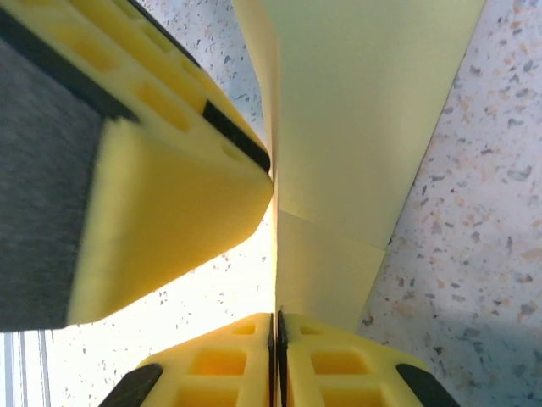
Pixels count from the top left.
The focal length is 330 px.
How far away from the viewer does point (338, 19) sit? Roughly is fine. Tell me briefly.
Roughly 5 inches.

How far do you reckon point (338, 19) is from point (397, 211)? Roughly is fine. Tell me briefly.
Around 3 inches, point to point.

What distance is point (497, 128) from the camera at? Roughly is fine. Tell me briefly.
4 inches.

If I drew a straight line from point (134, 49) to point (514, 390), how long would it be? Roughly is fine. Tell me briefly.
Looks like 5 inches.

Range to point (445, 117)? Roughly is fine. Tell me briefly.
It's roughly 4 inches from the lens.

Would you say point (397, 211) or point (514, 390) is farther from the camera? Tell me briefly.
Point (397, 211), I'd say.

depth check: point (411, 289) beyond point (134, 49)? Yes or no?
yes

